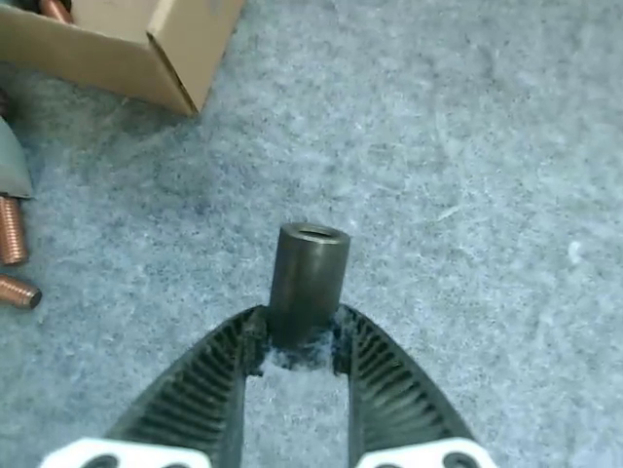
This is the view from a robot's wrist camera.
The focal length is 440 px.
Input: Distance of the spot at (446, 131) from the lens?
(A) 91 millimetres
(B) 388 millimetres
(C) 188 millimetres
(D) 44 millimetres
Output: C
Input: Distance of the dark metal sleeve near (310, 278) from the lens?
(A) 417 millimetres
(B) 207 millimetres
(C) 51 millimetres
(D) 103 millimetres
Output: D
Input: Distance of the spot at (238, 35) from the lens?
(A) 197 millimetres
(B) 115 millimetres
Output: A
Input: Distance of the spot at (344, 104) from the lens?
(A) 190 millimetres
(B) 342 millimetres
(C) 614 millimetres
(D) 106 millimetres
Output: A
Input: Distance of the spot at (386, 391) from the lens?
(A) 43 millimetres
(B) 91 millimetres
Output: B
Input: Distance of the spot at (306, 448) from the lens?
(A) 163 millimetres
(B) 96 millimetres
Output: A
